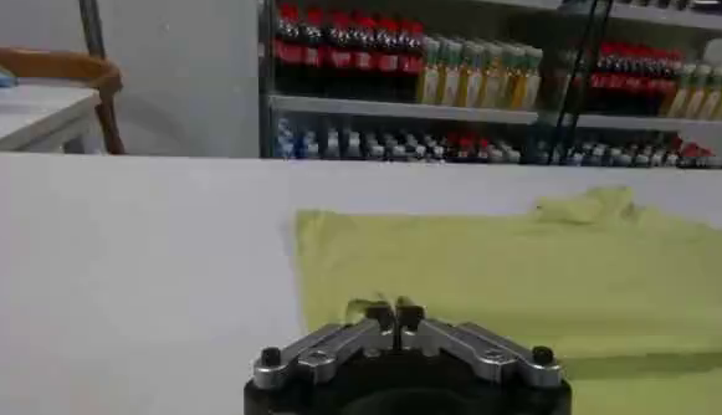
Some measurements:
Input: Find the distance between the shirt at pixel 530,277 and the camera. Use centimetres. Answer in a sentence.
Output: Relative to the camera, the shirt at pixel 530,277 sits at a depth of 35.0cm.
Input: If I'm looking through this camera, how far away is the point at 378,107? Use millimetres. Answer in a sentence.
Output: Looking through the camera, the point at 378,107 is about 1260mm away.
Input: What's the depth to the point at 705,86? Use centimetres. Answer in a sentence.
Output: The point at 705,86 appears at a camera distance of 150.2cm.
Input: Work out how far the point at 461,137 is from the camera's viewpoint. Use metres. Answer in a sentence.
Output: The point at 461,137 has a depth from the camera of 1.422m.
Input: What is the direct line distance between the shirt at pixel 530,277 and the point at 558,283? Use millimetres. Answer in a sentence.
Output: The Euclidean distance from the shirt at pixel 530,277 to the point at 558,283 measures 24mm.
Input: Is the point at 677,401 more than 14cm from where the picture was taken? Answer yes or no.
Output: Yes.
